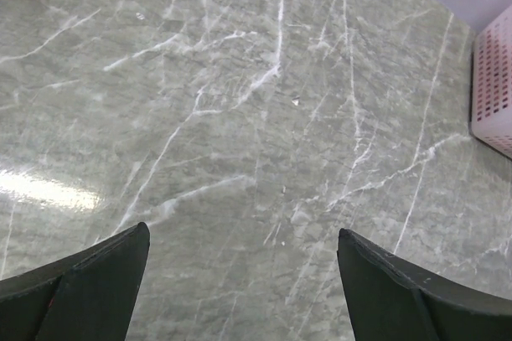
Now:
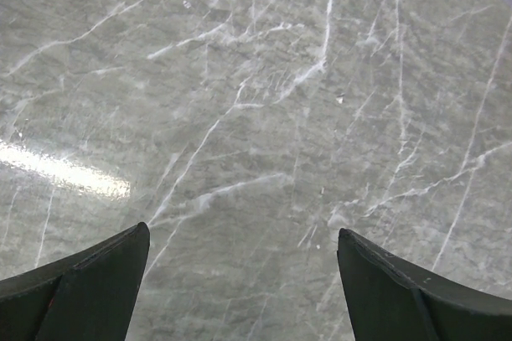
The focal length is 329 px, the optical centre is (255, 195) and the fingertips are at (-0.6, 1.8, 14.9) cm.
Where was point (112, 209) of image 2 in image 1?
[77, 221]
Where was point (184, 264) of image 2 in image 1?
[153, 270]
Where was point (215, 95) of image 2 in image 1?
[174, 103]
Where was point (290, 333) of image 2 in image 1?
[261, 327]
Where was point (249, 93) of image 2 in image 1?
[207, 100]
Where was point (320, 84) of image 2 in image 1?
[276, 88]
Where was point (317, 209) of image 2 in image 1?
[280, 208]
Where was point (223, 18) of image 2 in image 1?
[177, 28]
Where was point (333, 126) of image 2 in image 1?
[290, 127]
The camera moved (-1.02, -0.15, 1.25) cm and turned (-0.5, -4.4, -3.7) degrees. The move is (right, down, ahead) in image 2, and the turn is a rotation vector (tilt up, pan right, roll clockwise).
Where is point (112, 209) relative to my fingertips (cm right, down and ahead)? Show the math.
In image 1: (77, 221)
Lens distortion: small
Corrected for the turn = (77, 221) rotated by (0.5, 4.4, 3.7) degrees = (107, 207)
Shift in x = 107 - 112 = -5 px, too small to triangulate
Depth ~ 25.2 cm
Right of the camera = (x - centre x) * depth / focal length = (112 - 255) * 25.2 / 329 = -11.0 cm
Down from the camera = (y - centre y) * depth / focal length = (209 - 195) * 25.2 / 329 = 1.1 cm
Offset = (right, down, depth) - fingertips = (-11.0, 1.1, 25.2) - (-0.6, 1.8, 14.9) = (-10.4, -0.7, 10.3) cm
Would closing now pinch that exact spot? no
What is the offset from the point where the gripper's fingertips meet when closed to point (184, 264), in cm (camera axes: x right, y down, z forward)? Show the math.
In image 1: (153, 270)
Lens distortion: small
Corrected for the turn = (153, 270) rotated by (0.5, 4.4, 3.7) degrees = (176, 260)
Shift in x = 176 - 184 = -8 px, too small to triangulate
Depth ~ 26.9 cm
Right of the camera = (x - centre x) * depth / focal length = (184 - 255) * 26.9 / 329 = -5.8 cm
Down from the camera = (y - centre y) * depth / focal length = (264 - 195) * 26.9 / 329 = 5.6 cm
Offset = (right, down, depth) - fingertips = (-5.8, 5.6, 26.9) - (-0.6, 1.8, 14.9) = (-5.2, 3.8, 12.0) cm
Would closing now pinch that exact spot? no
